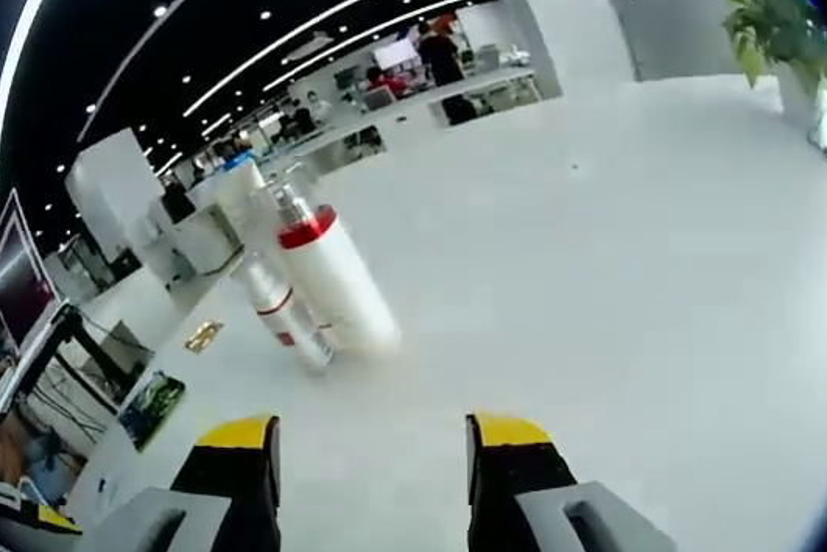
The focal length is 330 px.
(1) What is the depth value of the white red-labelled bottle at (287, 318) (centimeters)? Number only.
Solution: 24.8
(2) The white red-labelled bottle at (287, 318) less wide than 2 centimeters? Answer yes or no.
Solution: No
